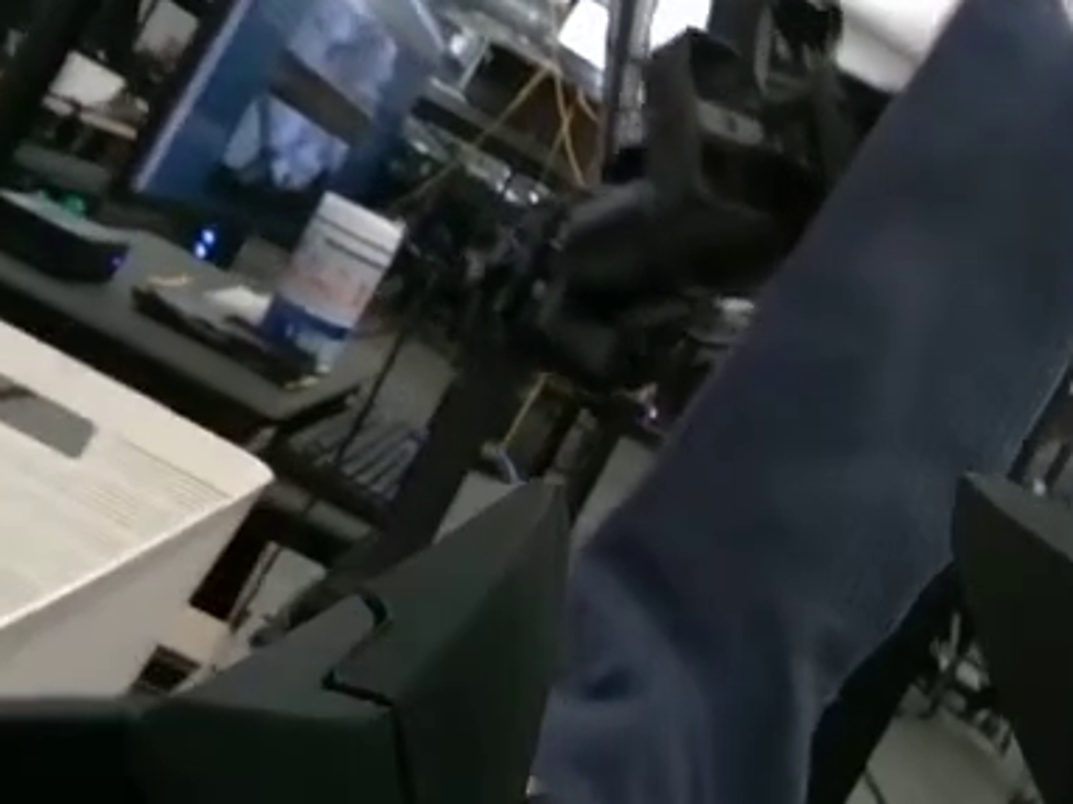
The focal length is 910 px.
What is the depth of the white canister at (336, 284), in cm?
110.5
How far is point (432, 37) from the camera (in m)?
1.430
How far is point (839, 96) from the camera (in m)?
0.307
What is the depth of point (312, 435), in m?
1.065
